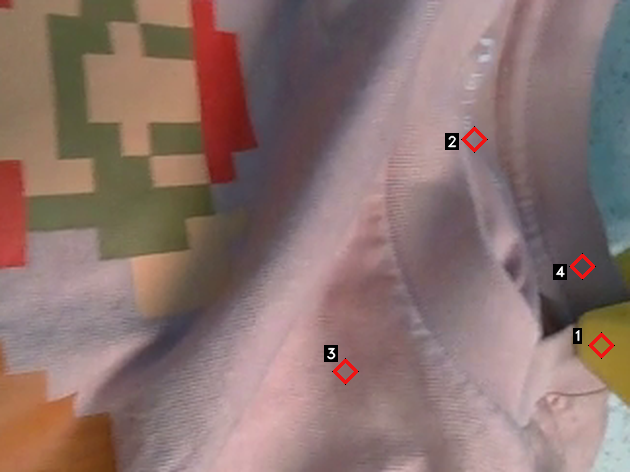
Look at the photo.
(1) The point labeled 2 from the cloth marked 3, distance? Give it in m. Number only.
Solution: 0.079
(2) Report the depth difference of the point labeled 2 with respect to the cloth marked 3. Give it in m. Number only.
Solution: 0.030
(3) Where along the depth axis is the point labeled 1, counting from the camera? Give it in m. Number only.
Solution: 0.214
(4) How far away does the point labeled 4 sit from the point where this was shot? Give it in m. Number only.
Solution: 0.235
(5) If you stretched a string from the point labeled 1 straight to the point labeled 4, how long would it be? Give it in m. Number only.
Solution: 0.030
